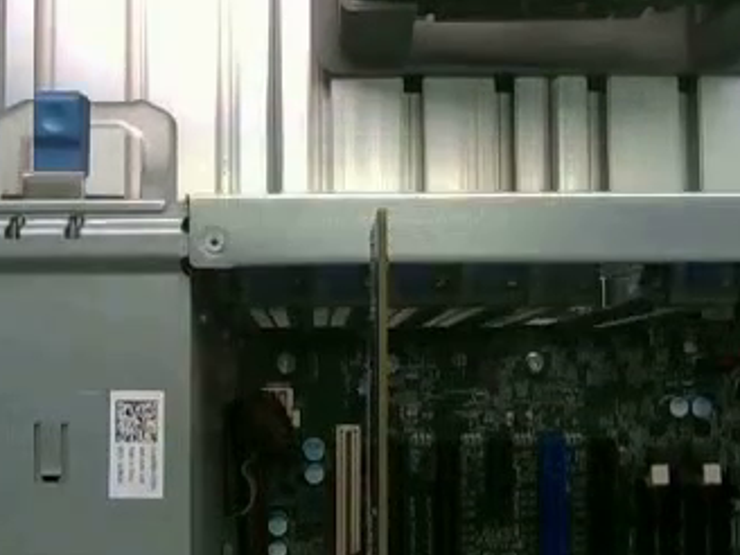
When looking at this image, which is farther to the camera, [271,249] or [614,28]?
[614,28]

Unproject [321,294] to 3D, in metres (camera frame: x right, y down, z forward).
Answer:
(-0.014, 0.005, 0.251)

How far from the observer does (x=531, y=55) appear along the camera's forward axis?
1.293 ft

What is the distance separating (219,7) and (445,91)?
4.09 inches

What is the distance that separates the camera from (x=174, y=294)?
0.211 metres

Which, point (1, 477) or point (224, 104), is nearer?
point (1, 477)

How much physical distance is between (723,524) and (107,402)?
0.858ft

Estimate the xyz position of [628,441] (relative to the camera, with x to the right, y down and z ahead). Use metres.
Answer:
(0.104, 0.066, 0.360)

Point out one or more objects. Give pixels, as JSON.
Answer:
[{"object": "ram", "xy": [380, 445]}]

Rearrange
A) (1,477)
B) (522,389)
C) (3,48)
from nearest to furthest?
(1,477) → (522,389) → (3,48)

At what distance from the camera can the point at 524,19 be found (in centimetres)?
37.8

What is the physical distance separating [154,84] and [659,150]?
0.219m

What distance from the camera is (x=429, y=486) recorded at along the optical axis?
1.155 feet

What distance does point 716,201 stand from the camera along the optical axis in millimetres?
217

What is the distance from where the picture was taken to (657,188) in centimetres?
39.4

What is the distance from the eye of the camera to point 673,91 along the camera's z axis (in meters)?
0.400

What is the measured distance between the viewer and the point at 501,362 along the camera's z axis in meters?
0.361

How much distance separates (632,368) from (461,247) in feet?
0.590
